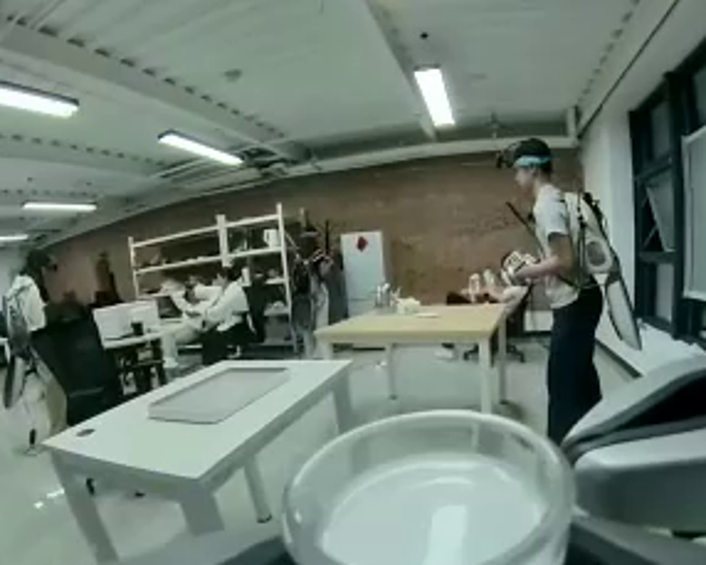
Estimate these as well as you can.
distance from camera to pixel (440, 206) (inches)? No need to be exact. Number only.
177
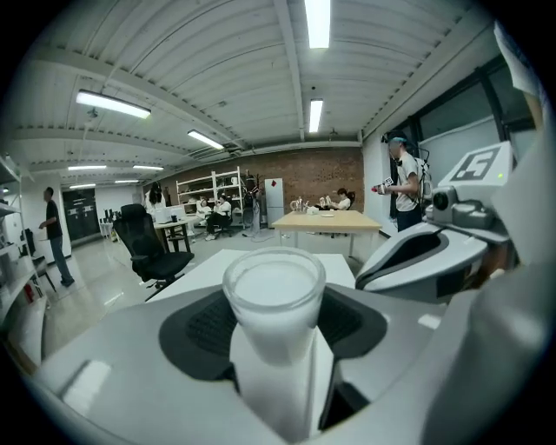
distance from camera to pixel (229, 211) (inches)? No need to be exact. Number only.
124
